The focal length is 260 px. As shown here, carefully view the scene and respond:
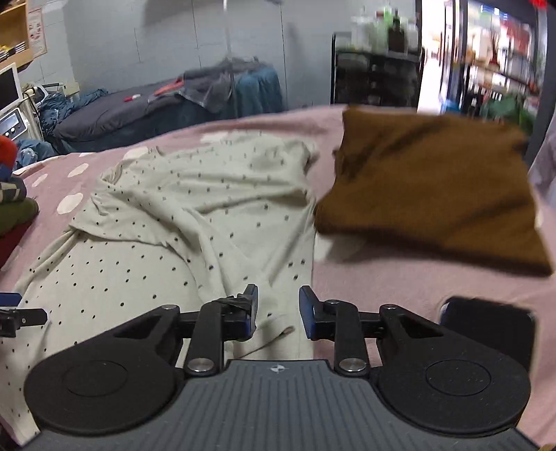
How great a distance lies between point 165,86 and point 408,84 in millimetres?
965

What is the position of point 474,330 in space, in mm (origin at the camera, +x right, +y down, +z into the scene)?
(107, 57, 103)

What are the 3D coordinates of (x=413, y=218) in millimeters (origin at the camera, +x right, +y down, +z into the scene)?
(94, -6, 165)

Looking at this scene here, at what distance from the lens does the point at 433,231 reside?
0.506ft

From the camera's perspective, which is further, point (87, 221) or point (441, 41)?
point (441, 41)

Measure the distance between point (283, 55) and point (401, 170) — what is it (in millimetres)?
1412

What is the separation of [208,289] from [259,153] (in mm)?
248

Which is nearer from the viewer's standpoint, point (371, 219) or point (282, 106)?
point (371, 219)

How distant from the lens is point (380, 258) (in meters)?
0.181

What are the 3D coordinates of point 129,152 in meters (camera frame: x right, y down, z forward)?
(-0.362, -0.181, 0.539)

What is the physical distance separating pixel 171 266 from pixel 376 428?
9.71 inches

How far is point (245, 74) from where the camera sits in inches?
37.99

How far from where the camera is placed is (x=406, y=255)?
16.9 centimetres

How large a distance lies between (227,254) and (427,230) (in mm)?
164

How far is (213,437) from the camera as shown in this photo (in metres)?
0.034

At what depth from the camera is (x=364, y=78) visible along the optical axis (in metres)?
0.823

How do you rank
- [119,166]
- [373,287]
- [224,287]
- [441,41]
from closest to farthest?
[373,287], [224,287], [119,166], [441,41]

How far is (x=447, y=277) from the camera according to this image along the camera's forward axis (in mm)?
142

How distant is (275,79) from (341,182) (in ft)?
3.924

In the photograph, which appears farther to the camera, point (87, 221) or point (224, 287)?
point (87, 221)

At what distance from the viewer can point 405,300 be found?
5.80 inches

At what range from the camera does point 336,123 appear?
0.380 m

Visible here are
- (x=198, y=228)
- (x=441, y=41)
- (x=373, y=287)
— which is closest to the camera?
(x=373, y=287)
